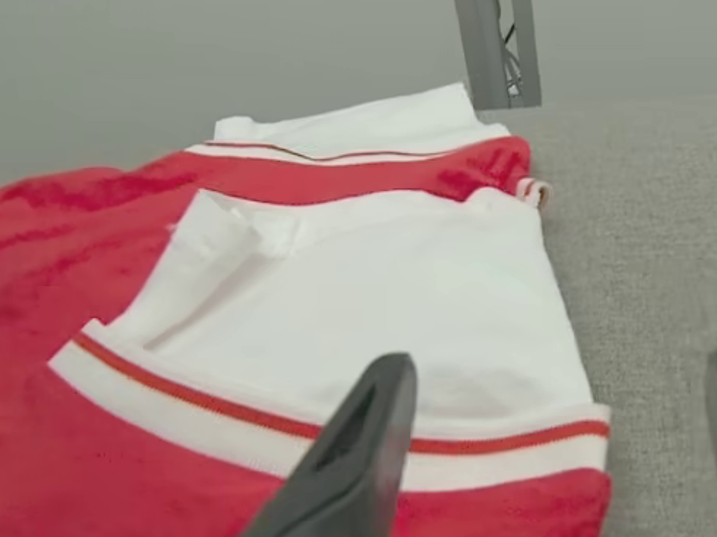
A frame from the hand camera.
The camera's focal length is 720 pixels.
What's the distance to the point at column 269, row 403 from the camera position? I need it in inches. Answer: 7.2 in
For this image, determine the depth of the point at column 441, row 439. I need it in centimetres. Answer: 17.0 cm
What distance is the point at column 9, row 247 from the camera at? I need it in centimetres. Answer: 31.5 cm
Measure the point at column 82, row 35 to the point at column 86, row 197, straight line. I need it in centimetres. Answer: 46.9 cm
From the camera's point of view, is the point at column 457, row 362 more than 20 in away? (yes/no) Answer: No
